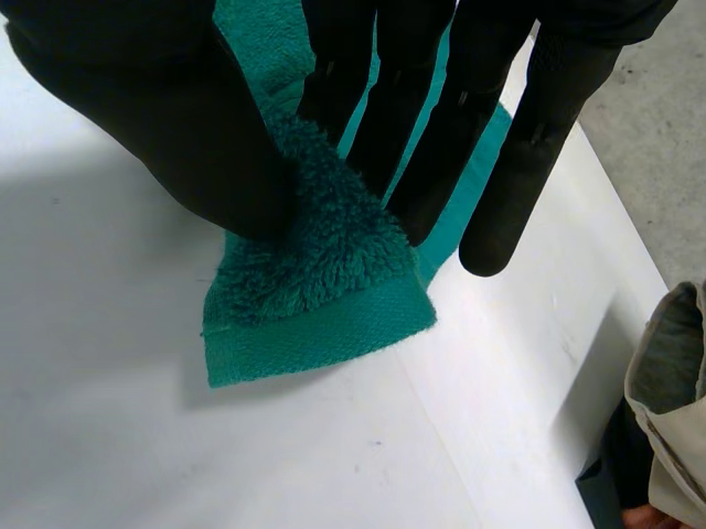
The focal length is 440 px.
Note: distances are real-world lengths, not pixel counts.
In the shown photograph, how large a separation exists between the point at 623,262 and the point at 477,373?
0.36 metres

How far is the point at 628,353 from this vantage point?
377mm

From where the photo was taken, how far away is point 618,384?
1.108 feet

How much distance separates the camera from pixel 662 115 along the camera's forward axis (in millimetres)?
540

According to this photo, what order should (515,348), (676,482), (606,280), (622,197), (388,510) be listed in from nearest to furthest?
(388,510) → (676,482) → (515,348) → (606,280) → (622,197)

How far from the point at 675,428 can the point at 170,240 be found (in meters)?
0.23

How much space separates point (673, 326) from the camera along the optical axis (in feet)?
0.98

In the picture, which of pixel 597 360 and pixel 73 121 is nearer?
pixel 73 121

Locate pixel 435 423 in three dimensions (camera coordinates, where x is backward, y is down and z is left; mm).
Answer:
(-193, 73, -38)

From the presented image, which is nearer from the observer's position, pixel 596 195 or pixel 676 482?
pixel 676 482

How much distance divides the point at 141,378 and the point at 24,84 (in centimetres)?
10.0

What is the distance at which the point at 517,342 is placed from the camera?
26.2 cm

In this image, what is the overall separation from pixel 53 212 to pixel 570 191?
0.45 metres

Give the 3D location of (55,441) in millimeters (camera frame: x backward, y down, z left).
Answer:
(-113, 48, 77)

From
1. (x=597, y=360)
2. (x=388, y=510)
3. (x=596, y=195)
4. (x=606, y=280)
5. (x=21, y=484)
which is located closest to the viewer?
(x=21, y=484)

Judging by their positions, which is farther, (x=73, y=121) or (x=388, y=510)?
(x=388, y=510)

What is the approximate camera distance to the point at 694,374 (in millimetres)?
255

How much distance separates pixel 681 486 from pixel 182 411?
0.23 m

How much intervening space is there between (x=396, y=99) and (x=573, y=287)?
285mm

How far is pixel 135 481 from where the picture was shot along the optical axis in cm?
12.0

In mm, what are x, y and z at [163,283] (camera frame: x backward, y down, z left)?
(-140, 7, 60)

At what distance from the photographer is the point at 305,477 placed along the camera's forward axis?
14.8 centimetres

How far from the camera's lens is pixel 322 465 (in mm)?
153
